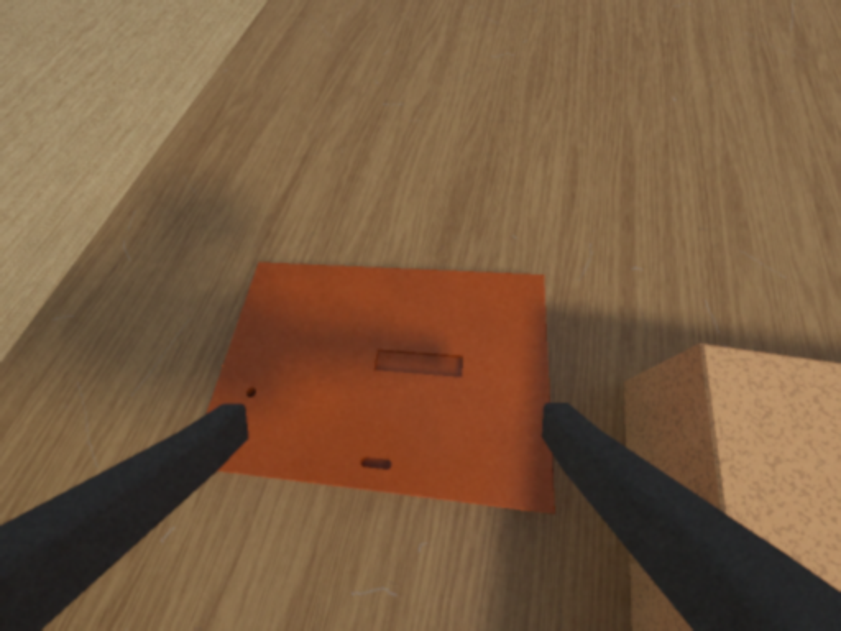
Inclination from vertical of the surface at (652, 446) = 0 deg
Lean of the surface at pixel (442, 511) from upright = 90 deg
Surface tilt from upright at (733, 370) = 90 deg
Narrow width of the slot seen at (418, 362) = 1 centimetre
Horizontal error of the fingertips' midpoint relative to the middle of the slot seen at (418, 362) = 3 centimetres
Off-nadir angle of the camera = 25 deg
